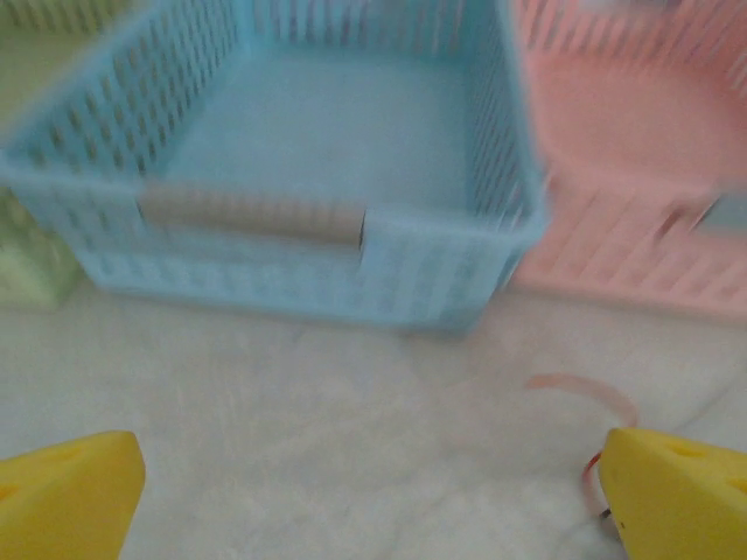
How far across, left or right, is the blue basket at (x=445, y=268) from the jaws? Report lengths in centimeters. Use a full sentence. The sideways correction needed to align the end effector with the blue basket is 3.0 centimetres right.
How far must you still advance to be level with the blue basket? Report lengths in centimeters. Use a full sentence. The gripper's remaining advance to be level with the blue basket is 9.6 centimetres.
